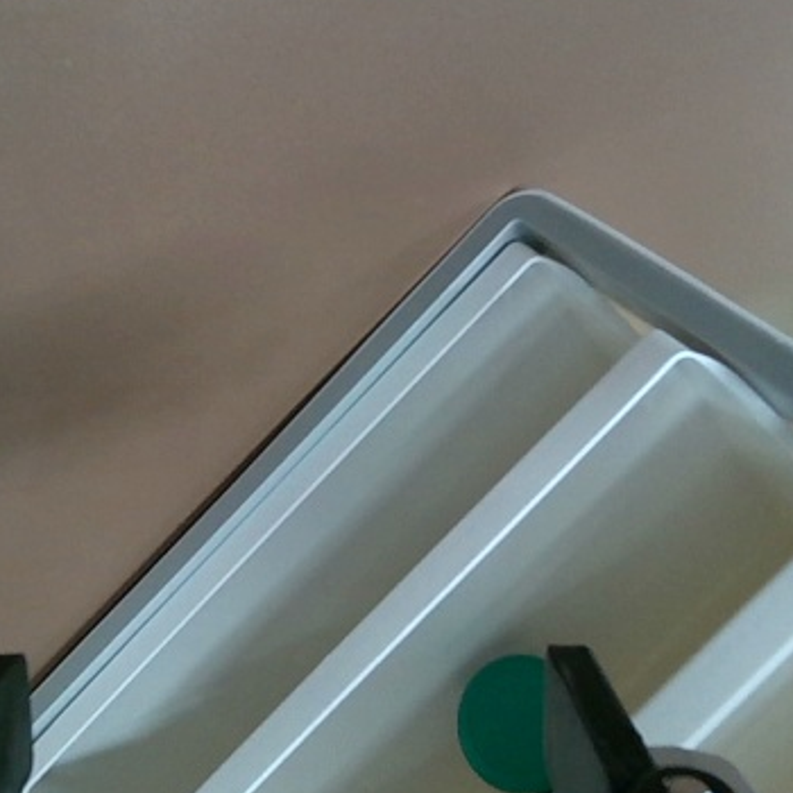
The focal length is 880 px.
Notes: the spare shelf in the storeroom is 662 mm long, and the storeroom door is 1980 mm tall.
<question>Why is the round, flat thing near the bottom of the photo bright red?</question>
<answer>It isn't red; the round, flat thing is green.</answer>
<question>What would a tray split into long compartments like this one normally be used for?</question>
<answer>It's normally used for keeping small items sorted and separated.</answer>
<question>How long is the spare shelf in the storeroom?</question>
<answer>662 mm</answer>
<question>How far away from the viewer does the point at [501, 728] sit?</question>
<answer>About 258 millimeters.</answer>
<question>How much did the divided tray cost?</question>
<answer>I can't tell what it cost from a photo.</answer>
